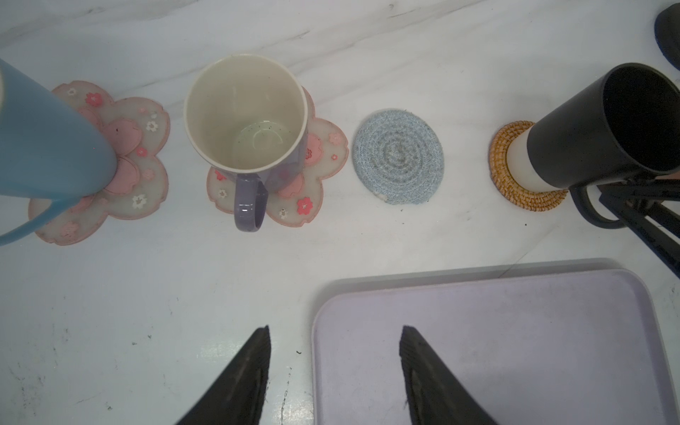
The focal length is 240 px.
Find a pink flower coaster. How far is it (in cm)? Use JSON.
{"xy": [147, 147], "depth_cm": 24.5}
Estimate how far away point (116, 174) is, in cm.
23.6
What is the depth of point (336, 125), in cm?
27.3
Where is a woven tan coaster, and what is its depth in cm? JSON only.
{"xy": [504, 176], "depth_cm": 28.2}
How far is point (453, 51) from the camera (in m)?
0.312
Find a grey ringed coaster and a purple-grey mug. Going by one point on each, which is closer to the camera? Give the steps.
Grey ringed coaster: pixel (399, 156), depth ≈ 27.1 cm
Purple-grey mug: pixel (245, 118), depth ≈ 24.3 cm
Compare the depths: 24.3 < 27.1
Answer: purple-grey mug
